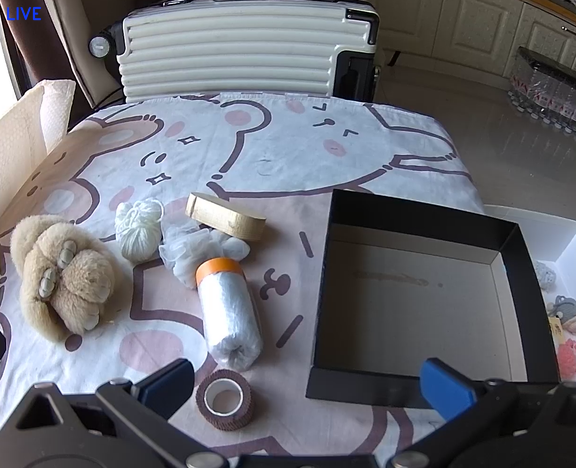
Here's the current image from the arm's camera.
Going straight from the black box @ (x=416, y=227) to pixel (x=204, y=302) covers twenty-two centimetres.
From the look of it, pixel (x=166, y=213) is forty centimetres from the camera.
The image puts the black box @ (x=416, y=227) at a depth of thirty-four centimetres.
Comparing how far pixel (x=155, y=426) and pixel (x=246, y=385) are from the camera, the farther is pixel (x=246, y=385).
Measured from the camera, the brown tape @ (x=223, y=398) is twenty-five centimetres away.
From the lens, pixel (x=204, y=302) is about twenty-eight centimetres away.
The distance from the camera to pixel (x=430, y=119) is fifty-eight centimetres.
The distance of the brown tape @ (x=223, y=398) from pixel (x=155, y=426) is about twenty-one centimetres.
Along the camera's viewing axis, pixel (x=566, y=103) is one hundred centimetres out.
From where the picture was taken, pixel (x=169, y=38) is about fifty-four centimetres away.
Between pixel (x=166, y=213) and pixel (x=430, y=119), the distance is forty-eight centimetres.
